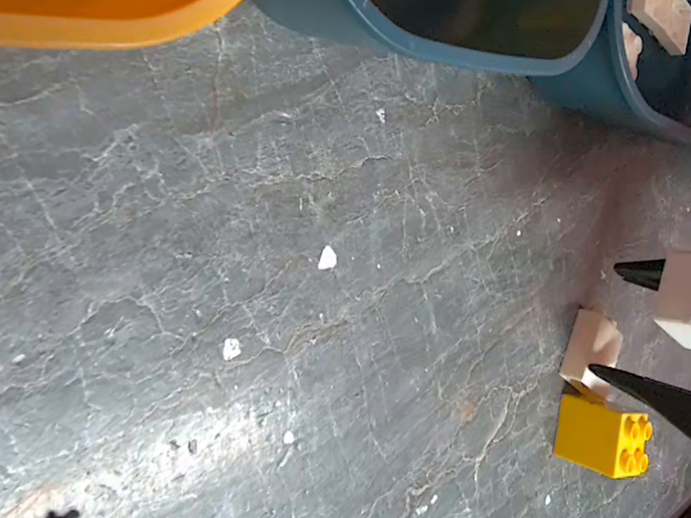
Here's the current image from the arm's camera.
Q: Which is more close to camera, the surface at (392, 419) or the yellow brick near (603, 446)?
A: surface at (392, 419)
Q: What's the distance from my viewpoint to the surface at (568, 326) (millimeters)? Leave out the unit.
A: 391
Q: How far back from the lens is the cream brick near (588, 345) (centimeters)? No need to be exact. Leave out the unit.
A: 38
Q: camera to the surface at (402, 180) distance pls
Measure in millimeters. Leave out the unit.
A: 290
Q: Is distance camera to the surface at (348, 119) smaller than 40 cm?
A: Yes.
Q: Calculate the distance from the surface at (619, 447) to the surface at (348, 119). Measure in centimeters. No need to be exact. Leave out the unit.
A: 23
